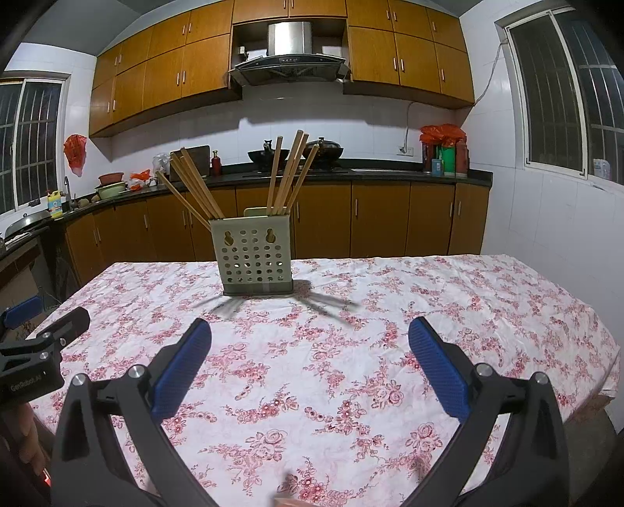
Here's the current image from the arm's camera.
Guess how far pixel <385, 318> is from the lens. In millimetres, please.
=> 341 millimetres from the camera.
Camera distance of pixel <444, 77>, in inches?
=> Estimated at 51.8 inches.
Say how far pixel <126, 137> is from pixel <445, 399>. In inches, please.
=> Roughly 114.1 inches in a straight line.
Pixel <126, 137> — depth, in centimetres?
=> I'd estimate 174.3 centimetres.
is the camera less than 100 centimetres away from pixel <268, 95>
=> nope
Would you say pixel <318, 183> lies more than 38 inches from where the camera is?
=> yep
